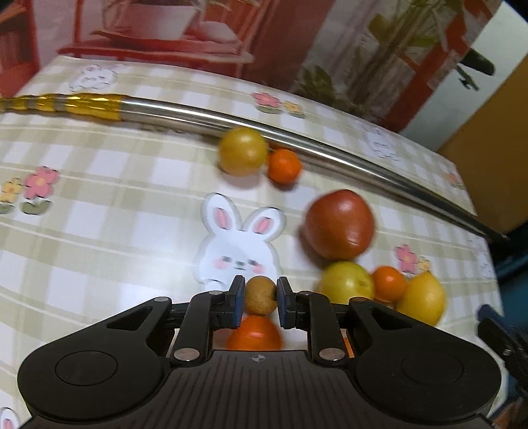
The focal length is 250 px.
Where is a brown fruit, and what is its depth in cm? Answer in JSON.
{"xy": [338, 227], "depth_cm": 18.7}
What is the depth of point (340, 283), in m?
0.178
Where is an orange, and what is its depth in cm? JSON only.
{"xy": [284, 167], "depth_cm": 23.5}
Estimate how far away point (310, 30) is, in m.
0.399
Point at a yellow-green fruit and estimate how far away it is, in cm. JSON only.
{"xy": [422, 301], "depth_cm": 18.5}
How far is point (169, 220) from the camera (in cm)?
19.7
